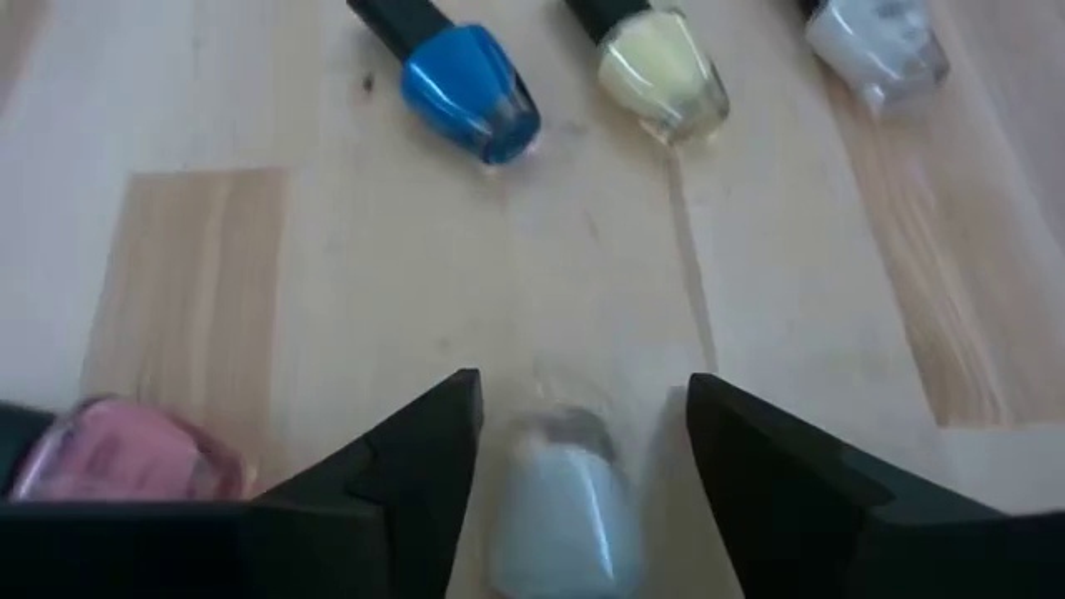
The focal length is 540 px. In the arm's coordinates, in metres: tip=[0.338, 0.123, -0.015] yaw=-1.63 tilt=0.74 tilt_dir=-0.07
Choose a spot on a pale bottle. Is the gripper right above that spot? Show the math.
Pale bottle: at (566, 490)
Where the gripper would land: (583, 398)
Error right in the image ≈ -0.005 m
Error up in the image ≈ -0.018 m
Image right, in the arm's axes = (cos(yaw), sin(yaw)) = (cos(-1.63), sin(-1.63)) = (-0.059, -0.998)
Image up, in the arm's axes = (-sin(yaw), cos(yaw)) = (0.998, -0.059)
Move = error right × image right + error up × image up = -0.005 × (-0.059, -0.998) + (-0.018) × (0.998, -0.059) = (-0.018, 0.006) m
Goal = tip + move = (0.338, 0.123) + (-0.018, 0.006) = (0.320, 0.129) m
Length of the move = √((-0.018)² + 0.006²) = 0.019 m
Lined up (within 0.02 m)? 0.019 < 0.02, so yes
